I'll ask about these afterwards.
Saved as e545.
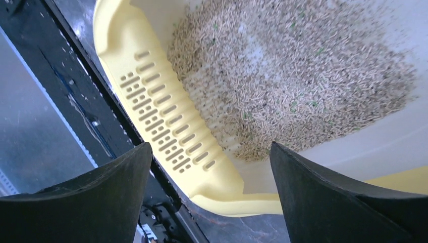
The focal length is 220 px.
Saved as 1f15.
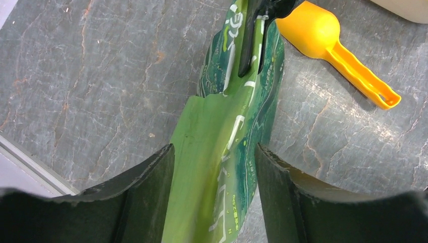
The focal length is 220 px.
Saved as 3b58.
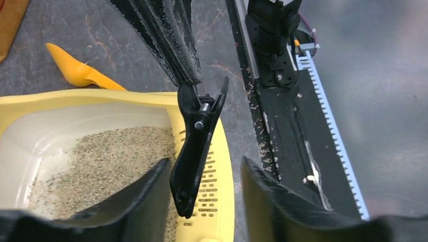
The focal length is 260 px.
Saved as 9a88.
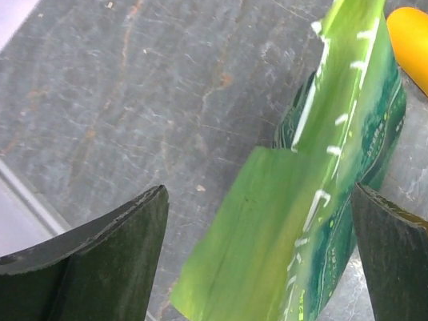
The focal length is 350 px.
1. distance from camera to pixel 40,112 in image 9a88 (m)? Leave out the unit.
0.473
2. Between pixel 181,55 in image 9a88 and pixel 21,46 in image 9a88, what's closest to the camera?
pixel 181,55 in image 9a88
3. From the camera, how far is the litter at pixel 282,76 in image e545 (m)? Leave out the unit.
0.258
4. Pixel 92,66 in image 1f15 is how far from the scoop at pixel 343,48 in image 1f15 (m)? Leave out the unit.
0.388
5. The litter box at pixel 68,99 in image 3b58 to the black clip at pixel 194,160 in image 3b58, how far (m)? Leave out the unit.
0.324
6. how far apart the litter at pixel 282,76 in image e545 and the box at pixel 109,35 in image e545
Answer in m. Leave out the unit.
0.191
